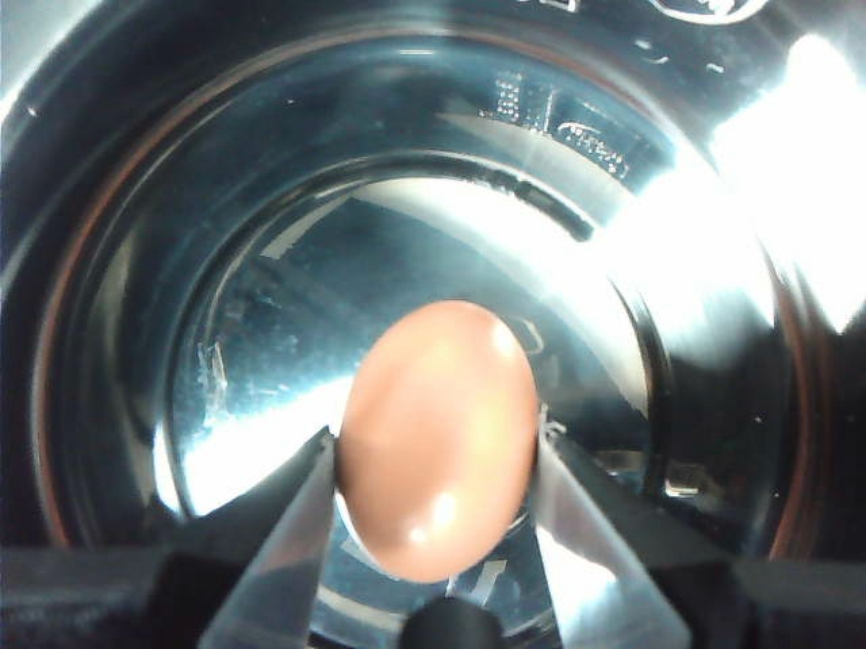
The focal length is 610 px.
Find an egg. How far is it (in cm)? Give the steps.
Pixel: (440, 419)
Endpoints: (404, 579), (471, 303)
Size in the image = √((471 − 404)² + (579 − 303)²) = 284 px
Physical size ≈ 5.6 cm
Distance = focal length × physical size / size in the image = 610 × 5.6 / 284 = 12.0 cm
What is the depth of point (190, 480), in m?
0.176
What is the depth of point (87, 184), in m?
0.133
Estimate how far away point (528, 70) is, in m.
0.136
